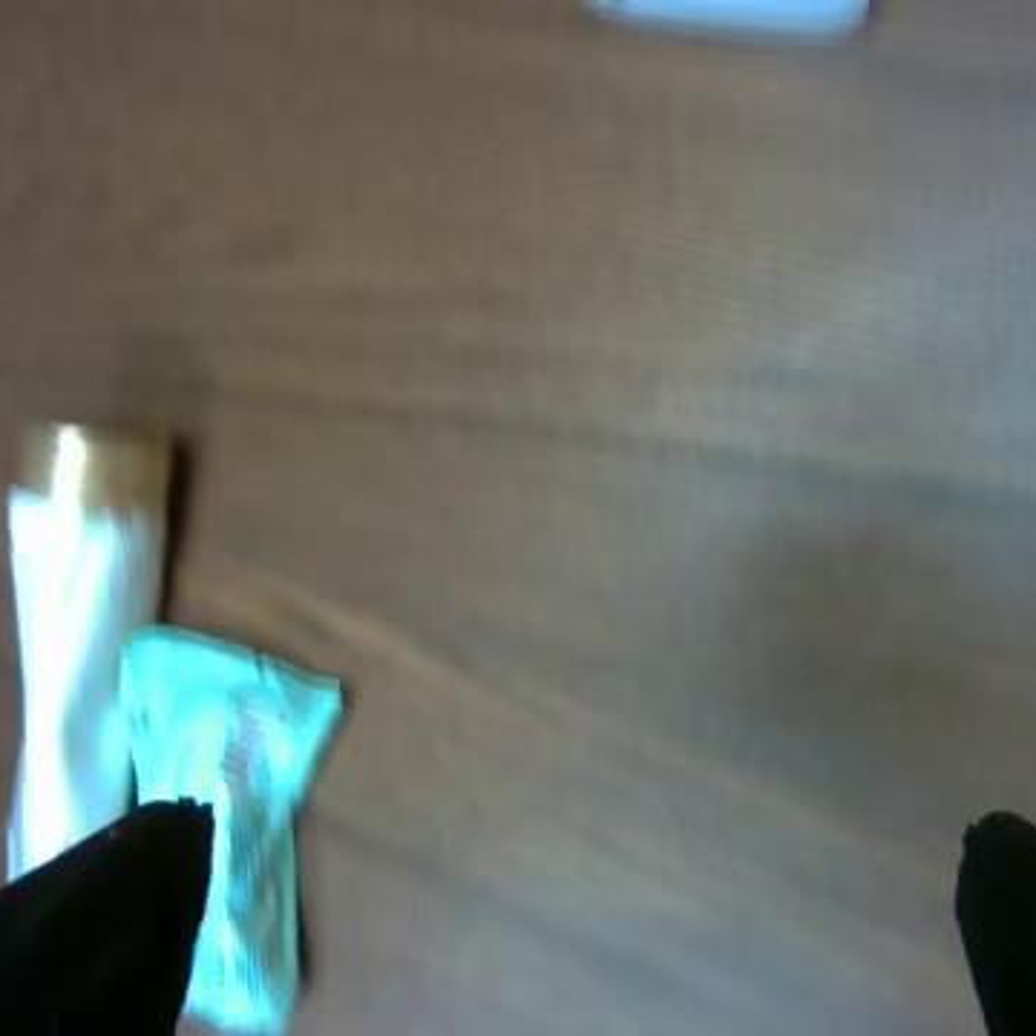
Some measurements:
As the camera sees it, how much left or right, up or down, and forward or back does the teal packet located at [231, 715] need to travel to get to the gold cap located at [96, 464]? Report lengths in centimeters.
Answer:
left 4.3 cm, then up 8.4 cm, then back 0.6 cm
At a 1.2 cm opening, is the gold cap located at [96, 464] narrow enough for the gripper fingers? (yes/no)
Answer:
no
